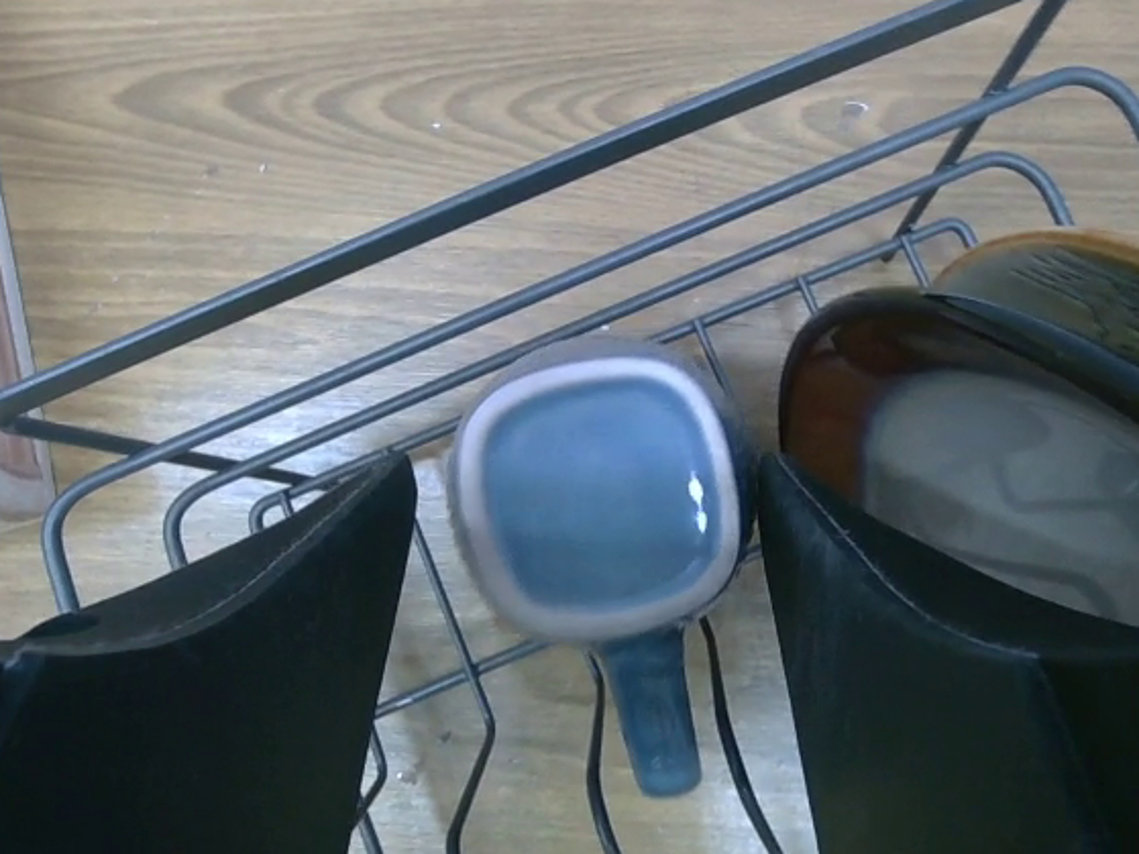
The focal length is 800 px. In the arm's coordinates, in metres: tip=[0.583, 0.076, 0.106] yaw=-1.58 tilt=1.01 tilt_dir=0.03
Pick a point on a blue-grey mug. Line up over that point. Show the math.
Blue-grey mug: pixel (600, 490)
Going straight down, the gripper lands at: (581, 474)
Gap right in the image ≈ 0.006 m
Gap up in the image ≈ -0.003 m
Image right, in the arm's axes = (cos(yaw), sin(yaw)) = (cos(-1.58), sin(-1.58)) = (-0.009, -1.000)
Image up, in the arm's axes = (-sin(yaw), cos(yaw)) = (1.000, -0.009)
Move = gap right * image right + gap up * image up = 0.006 * (-0.009, -1.000) + (-0.003) * (1.000, -0.009) = (-0.003, -0.006) m
Goal = tip + move = (0.583, 0.076) + (-0.003, -0.006) = (0.580, 0.070) m
Distance to move = sqrt((-0.003)^2 + (-0.006)^2) = 0.007 m
Lined up to begin with (within 0.02 m)? 0.007 < 0.02, so yes
